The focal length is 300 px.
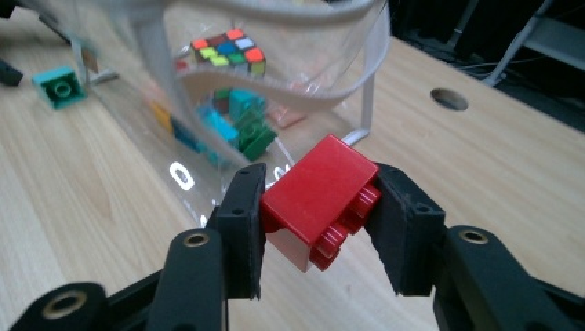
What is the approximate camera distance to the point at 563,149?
35.1 centimetres

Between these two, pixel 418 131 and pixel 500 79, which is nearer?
pixel 418 131

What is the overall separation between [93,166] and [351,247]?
0.737 ft

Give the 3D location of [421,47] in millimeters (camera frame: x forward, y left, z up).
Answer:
(1899, -822, 751)

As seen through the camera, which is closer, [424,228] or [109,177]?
[424,228]

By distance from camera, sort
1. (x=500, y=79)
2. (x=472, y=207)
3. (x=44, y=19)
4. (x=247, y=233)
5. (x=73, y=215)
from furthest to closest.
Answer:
(x=500, y=79), (x=44, y=19), (x=472, y=207), (x=73, y=215), (x=247, y=233)

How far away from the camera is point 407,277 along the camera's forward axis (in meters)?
0.075

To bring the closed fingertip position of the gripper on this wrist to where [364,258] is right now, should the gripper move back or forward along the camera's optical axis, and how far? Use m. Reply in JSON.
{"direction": "forward", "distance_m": 0.116}

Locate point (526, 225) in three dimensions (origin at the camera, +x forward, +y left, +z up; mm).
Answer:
(268, -211, -54)

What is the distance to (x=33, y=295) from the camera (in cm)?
18.4

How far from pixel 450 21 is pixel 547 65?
605 millimetres

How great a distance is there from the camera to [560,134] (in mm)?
370

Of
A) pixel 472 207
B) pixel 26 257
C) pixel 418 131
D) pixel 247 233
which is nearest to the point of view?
pixel 247 233

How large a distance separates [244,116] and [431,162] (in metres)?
0.194

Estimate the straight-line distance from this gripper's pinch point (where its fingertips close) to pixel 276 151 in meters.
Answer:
0.180

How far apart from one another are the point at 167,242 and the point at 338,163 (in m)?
0.172

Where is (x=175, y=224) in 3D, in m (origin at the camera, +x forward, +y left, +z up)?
(0.228, 0.088, -0.044)

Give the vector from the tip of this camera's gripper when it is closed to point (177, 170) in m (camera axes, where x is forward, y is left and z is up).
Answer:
(0.148, 0.109, 0.002)

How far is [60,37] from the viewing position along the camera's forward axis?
1.242 ft

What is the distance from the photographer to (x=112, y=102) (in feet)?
1.008

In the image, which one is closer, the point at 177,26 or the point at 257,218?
the point at 257,218

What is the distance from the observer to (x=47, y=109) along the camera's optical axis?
0.290 meters

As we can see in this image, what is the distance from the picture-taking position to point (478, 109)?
1.258 feet

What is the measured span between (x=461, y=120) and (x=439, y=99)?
4.2 centimetres

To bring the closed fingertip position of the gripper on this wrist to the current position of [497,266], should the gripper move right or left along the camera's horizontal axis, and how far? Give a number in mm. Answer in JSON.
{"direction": "right", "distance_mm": 30}

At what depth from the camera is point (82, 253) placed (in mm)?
205

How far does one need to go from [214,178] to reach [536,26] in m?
1.908
